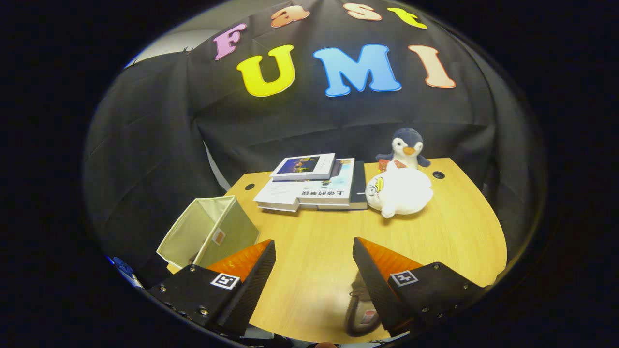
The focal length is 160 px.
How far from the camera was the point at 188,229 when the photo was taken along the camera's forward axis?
357mm

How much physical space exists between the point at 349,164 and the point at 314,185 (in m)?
0.172

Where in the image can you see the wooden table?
[459, 232]

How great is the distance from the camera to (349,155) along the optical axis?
0.785 meters

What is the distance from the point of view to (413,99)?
524 millimetres

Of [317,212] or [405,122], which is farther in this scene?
[405,122]

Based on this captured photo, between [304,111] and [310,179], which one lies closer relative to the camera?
[310,179]

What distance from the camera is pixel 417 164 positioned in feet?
1.422

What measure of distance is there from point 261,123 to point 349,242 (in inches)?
30.09

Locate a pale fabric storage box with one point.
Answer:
[207,231]

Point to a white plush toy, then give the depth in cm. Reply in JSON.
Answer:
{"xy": [399, 191], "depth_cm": 36.2}

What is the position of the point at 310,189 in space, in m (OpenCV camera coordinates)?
(-0.010, 0.032, 0.491)

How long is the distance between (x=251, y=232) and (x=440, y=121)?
95.9 centimetres

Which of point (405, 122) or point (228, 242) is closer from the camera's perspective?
point (228, 242)

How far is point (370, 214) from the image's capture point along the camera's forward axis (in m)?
0.423

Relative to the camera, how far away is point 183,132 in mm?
751

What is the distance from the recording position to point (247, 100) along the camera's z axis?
69.8 cm

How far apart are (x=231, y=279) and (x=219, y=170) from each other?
48.80 inches

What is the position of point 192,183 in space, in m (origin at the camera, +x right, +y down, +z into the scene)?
(-0.843, 0.029, 0.865)

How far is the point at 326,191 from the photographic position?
464mm

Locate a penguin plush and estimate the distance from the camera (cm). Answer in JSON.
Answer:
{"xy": [405, 147], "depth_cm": 40.3}
